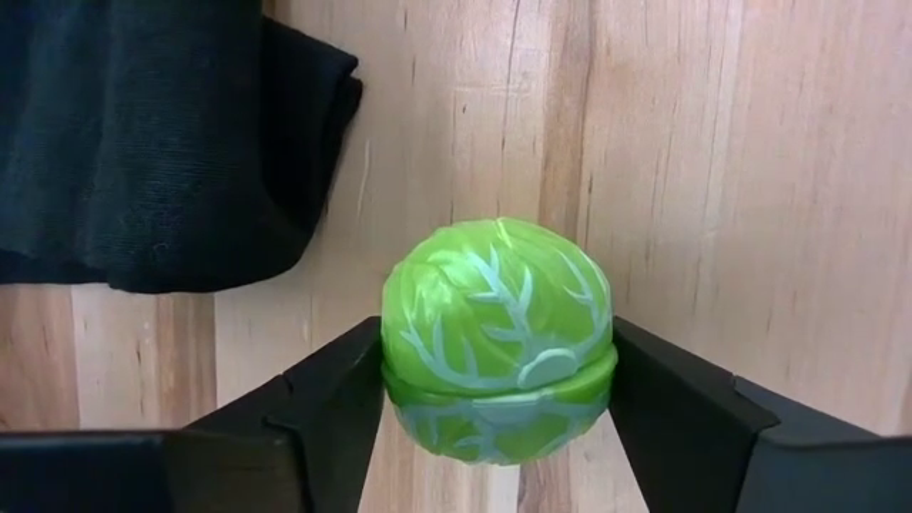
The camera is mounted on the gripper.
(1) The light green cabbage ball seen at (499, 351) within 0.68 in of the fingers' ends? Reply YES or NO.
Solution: NO
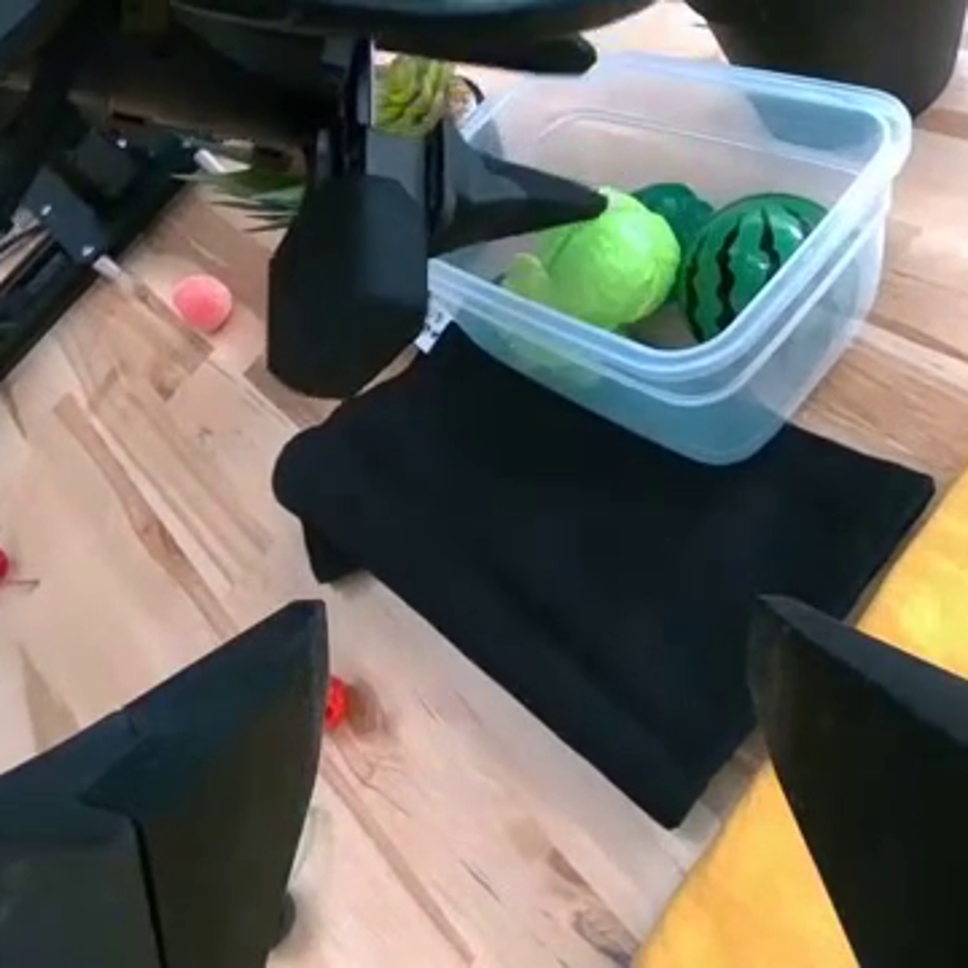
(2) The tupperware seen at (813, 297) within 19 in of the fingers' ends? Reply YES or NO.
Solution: YES
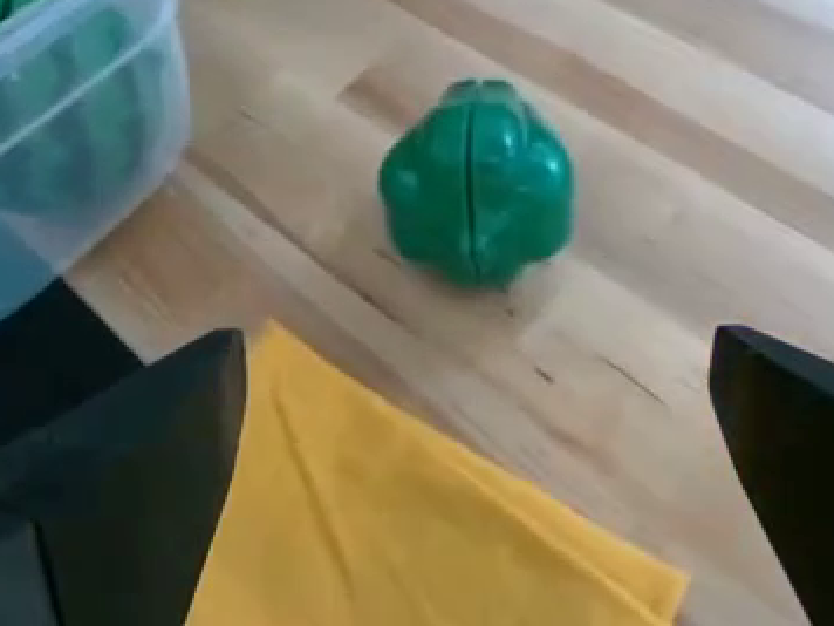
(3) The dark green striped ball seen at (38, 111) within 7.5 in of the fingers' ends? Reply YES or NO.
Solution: YES
